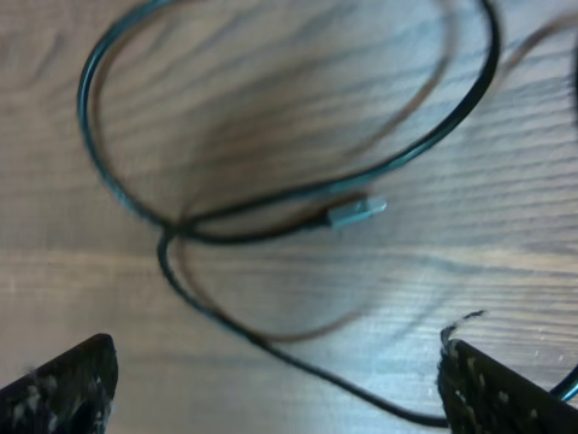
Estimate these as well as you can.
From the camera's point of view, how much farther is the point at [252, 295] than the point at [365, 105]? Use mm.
40 mm
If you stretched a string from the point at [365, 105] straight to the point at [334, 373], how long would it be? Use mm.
157 mm
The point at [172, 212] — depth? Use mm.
219 mm
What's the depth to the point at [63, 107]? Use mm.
209 mm
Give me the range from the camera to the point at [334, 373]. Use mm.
239 mm
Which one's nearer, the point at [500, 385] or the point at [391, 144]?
the point at [500, 385]
